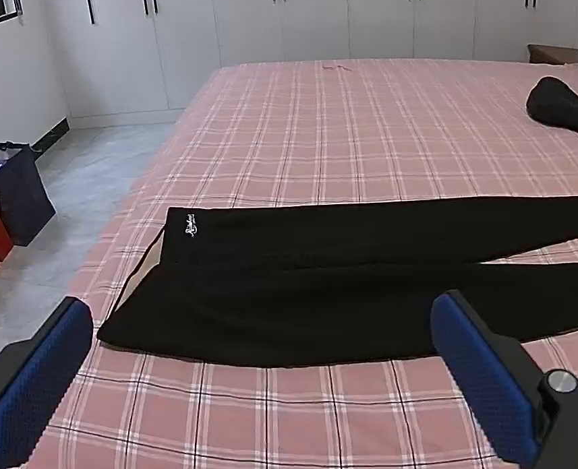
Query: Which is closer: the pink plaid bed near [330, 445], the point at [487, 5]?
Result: It's the pink plaid bed near [330, 445].
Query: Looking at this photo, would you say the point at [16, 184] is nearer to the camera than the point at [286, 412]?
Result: No
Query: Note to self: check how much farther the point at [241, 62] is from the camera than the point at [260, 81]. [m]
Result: The point at [241, 62] is 0.76 metres farther back.
